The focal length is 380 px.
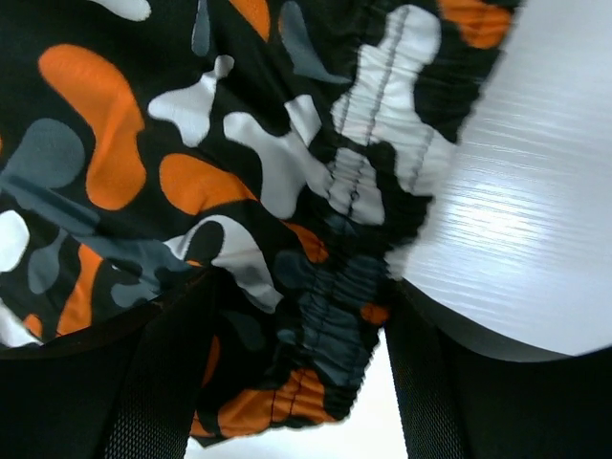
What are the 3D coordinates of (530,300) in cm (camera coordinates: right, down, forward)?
(9.1, 3.1, 15.6)

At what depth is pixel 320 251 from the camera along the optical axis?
127 millimetres

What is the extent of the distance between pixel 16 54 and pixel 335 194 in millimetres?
122

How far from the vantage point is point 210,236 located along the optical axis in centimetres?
13.5

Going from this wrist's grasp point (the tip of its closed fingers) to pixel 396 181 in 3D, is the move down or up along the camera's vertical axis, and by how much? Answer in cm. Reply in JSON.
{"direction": "up", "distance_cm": 3.3}

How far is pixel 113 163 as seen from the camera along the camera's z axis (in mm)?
138

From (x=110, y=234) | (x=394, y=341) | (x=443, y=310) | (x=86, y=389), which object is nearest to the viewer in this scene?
(x=86, y=389)

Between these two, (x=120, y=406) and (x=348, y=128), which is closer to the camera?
(x=120, y=406)

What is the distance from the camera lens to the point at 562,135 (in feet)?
0.395

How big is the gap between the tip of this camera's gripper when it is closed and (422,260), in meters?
0.051

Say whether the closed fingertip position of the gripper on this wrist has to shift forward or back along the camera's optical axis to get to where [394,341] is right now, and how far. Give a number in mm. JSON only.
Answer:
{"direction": "back", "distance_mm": 27}

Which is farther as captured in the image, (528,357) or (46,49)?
(46,49)

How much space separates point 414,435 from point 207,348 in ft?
0.235

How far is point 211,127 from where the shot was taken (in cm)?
12.6

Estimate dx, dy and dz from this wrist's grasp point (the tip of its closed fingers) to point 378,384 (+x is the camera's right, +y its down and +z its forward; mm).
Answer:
(41, 67, 55)

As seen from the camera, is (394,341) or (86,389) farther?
(394,341)

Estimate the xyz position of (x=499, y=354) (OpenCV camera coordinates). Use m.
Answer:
(0.033, 0.023, 0.066)

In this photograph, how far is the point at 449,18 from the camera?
10.0 cm

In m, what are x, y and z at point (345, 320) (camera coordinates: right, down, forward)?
(0.011, 0.032, 0.128)

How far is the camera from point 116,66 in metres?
0.127

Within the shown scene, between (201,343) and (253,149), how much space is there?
0.066 m

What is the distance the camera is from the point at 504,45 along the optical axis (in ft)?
0.363

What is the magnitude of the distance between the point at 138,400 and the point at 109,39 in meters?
0.114

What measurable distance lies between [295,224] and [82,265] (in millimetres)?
95

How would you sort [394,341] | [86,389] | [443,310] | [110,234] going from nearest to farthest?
[86,389] → [443,310] → [394,341] → [110,234]

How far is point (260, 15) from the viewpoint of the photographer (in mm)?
113
